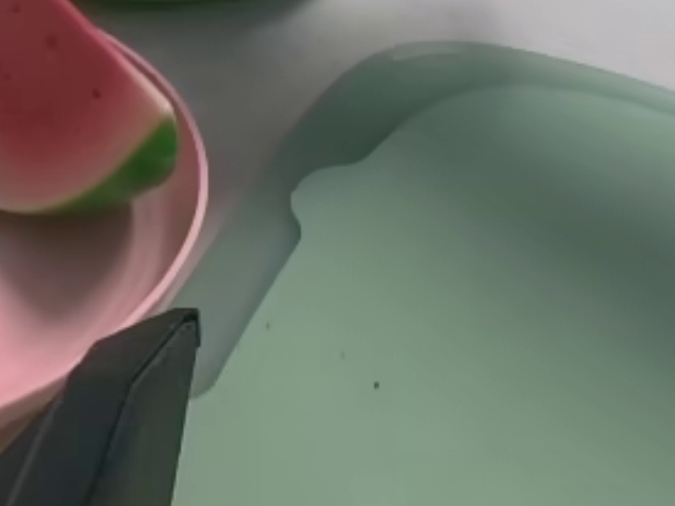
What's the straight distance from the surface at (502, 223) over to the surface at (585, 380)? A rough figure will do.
6 centimeters
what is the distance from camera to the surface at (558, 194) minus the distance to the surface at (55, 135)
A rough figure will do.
6 centimeters
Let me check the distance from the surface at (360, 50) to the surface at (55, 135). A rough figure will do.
14 centimeters
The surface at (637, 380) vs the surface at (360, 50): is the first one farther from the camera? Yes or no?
no
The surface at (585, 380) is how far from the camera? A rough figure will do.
26 centimeters
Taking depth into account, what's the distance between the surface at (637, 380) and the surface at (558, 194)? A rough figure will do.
8 centimeters
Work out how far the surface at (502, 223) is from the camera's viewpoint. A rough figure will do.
31 centimeters
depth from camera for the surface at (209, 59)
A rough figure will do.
35 centimeters
